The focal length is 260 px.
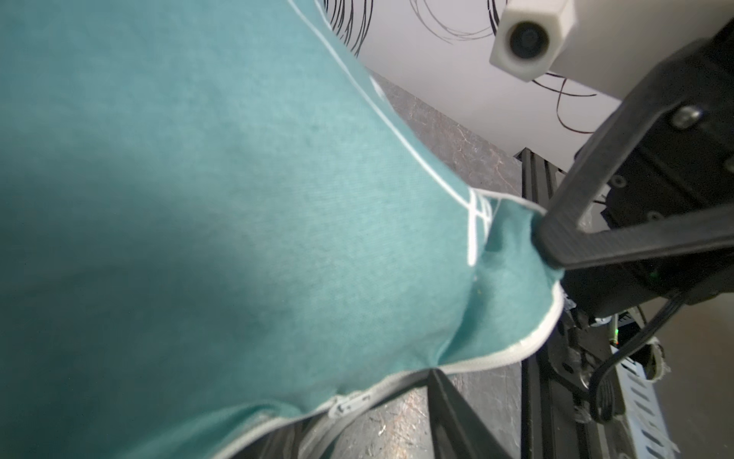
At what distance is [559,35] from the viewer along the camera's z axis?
4.81 inches

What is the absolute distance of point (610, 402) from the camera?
0.611ft

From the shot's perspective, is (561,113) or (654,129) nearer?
(654,129)

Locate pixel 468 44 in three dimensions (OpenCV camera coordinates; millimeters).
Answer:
(170, -283, 418)

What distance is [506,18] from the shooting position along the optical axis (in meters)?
0.128

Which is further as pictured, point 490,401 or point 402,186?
point 490,401

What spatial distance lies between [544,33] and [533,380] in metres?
0.215

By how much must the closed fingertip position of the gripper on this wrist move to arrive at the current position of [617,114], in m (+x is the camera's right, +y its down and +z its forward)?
(0.096, -0.091, 0.003)

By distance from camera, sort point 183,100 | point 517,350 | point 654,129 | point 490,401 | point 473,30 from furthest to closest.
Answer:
point 473,30 → point 490,401 → point 654,129 → point 517,350 → point 183,100

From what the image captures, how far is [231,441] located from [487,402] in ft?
0.574

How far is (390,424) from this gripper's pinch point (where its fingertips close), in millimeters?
76

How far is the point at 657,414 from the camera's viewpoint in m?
0.212

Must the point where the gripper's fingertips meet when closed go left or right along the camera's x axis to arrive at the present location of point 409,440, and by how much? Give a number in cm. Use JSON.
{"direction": "right", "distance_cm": 2.5}

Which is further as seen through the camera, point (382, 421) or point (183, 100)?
point (382, 421)

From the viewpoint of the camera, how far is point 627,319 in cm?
24.3

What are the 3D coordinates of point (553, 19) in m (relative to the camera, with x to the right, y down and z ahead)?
(0.087, -0.091, 0.119)

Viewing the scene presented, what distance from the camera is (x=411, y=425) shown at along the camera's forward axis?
151mm

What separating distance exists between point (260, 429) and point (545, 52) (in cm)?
18.7

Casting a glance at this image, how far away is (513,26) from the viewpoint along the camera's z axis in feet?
0.423

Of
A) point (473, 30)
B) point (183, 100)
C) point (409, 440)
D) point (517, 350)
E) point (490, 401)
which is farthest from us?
point (473, 30)

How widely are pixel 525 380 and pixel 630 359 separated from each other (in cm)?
12.9

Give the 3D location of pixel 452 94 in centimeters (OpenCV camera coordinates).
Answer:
(16.0, -23.1, 46.9)

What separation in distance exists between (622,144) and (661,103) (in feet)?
0.058

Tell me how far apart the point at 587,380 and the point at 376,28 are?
0.538 meters

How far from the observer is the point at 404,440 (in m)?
0.145

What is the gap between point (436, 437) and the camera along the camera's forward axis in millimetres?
84

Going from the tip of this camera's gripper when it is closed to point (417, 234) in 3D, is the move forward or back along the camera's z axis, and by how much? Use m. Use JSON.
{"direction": "back", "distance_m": 0.031}
